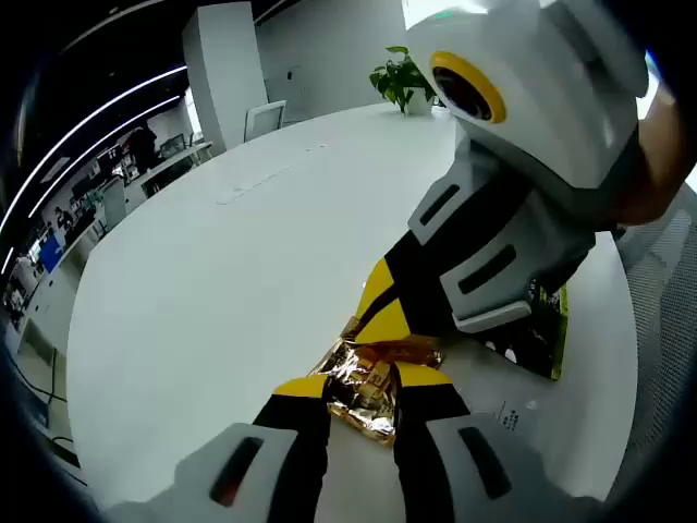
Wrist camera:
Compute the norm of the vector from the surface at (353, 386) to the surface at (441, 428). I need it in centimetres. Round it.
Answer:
7 cm
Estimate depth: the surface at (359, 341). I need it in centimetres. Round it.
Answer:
13 cm
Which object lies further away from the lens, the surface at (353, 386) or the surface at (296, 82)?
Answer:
the surface at (296, 82)
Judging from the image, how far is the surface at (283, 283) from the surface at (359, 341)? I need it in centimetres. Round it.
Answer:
9 cm
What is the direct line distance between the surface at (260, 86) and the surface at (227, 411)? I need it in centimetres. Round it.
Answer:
319 cm
